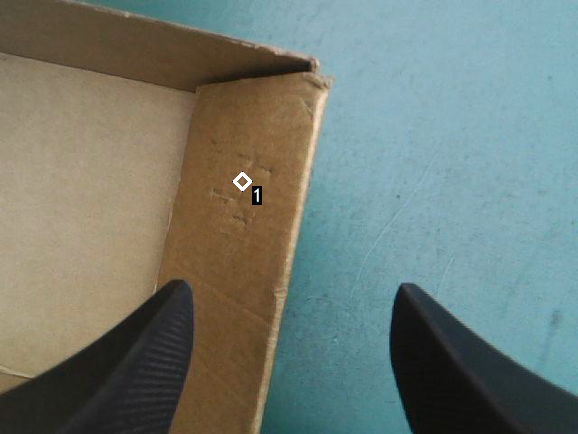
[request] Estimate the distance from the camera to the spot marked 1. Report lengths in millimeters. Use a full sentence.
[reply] The distance from the camera to the spot marked 1 is 183 mm.
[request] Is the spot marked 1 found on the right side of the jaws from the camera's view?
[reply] no
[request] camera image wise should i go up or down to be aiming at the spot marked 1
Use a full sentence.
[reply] Pointing the TCP at the spot marked 1 means moving it in the image up.
